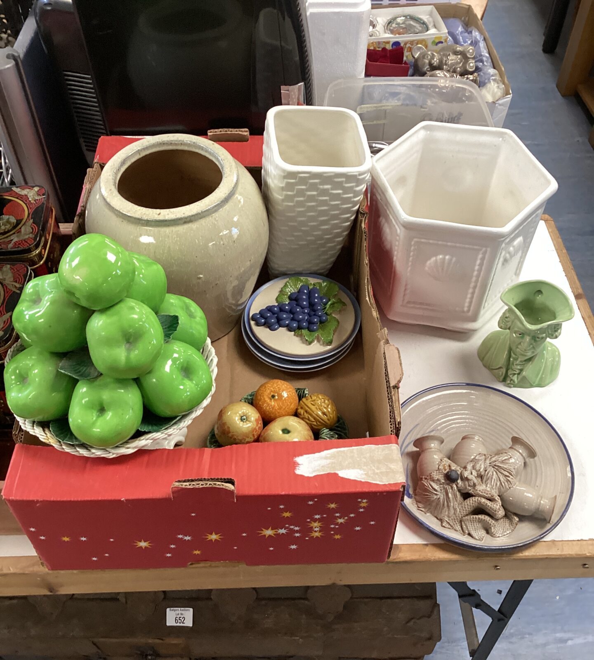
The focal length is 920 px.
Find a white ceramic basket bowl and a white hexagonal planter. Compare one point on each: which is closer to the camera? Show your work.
White ceramic basket bowl: pixel (130, 445), depth ≈ 108.3 cm
White hexagonal planter: pixel (452, 222), depth ≈ 131.3 cm
Comparison: 108.3 < 131.3
Closer: white ceramic basket bowl
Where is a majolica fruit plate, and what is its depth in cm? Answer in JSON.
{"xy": [303, 317], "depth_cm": 135.0}
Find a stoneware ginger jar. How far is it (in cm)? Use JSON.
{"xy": [187, 219], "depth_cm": 120.1}
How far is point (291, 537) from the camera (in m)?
1.139
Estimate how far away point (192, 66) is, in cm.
148.1
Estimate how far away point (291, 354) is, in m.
1.321
